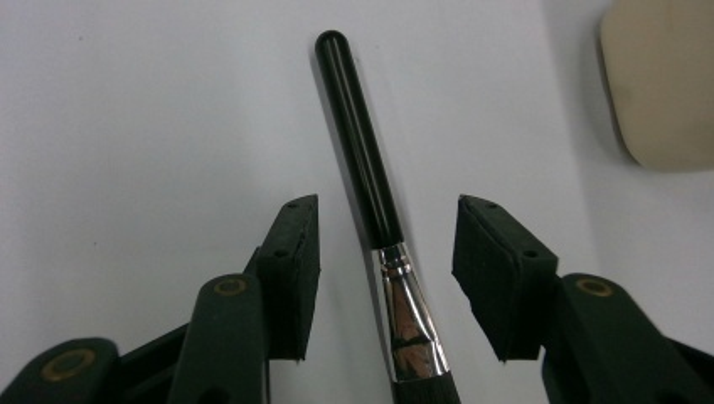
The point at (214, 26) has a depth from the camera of 11.9 cm.
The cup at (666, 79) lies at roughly 12.8 cm from the camera.
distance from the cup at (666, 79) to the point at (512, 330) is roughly 12.0 cm
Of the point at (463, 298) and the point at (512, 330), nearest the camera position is the point at (512, 330).
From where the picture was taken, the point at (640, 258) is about 15.2 cm away.
